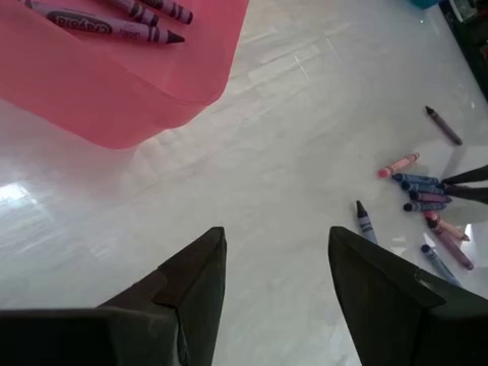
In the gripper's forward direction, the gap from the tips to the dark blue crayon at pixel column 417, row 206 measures 20 cm.
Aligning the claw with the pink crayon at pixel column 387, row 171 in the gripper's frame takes 12 cm right and 4 cm down.
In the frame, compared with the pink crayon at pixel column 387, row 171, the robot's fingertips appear lower.
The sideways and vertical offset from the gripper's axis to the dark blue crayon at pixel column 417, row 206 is 16 cm right and 8 cm down.
